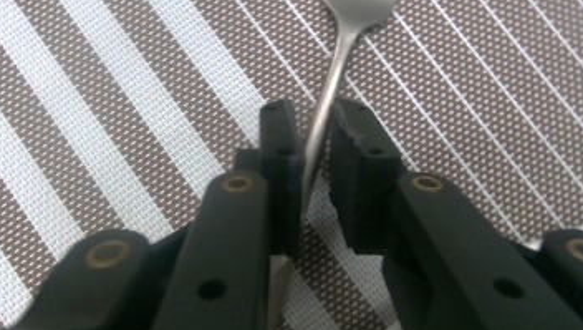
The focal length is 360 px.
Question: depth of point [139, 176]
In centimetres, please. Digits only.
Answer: 10.9

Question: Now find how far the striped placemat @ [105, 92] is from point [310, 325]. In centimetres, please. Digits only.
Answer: 9.5

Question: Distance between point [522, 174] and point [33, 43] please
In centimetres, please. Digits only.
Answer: 15.8

